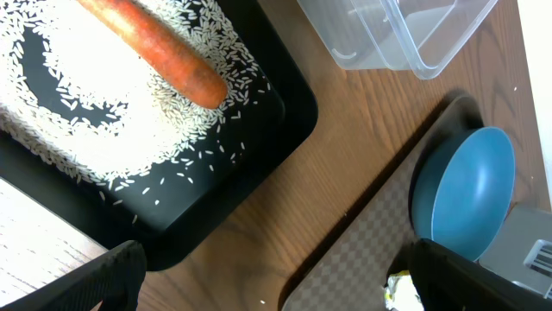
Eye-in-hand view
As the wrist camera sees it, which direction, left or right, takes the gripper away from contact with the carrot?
right
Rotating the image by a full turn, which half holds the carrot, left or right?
left
